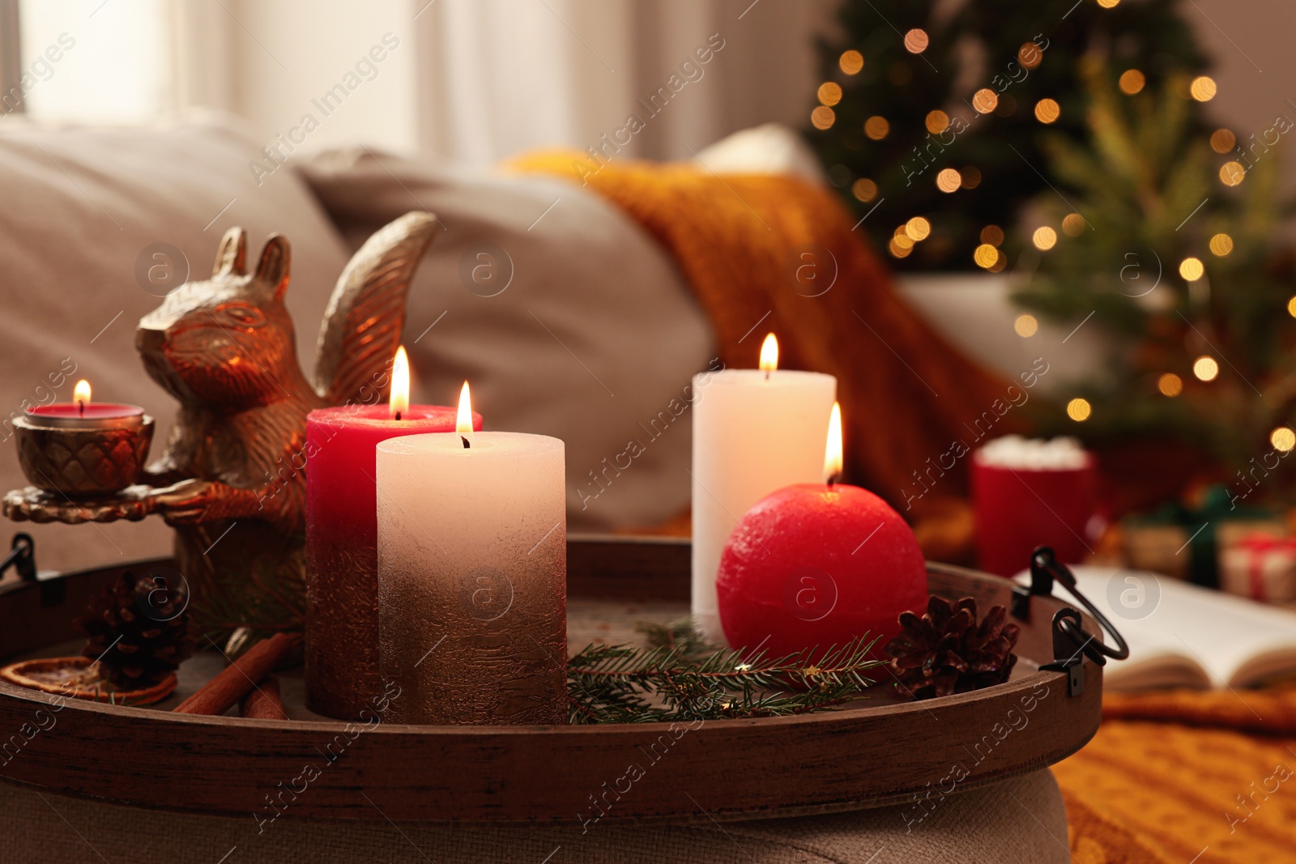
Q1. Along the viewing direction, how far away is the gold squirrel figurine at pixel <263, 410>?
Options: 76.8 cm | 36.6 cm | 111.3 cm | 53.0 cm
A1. 76.8 cm

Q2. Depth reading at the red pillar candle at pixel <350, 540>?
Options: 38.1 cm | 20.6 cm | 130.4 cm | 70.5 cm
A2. 70.5 cm

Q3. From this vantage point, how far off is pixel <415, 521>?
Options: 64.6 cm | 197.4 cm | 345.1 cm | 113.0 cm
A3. 64.6 cm

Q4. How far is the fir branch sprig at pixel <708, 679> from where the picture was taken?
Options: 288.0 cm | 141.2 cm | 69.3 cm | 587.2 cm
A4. 69.3 cm

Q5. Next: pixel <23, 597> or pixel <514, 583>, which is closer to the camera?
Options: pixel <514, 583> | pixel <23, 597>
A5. pixel <514, 583>

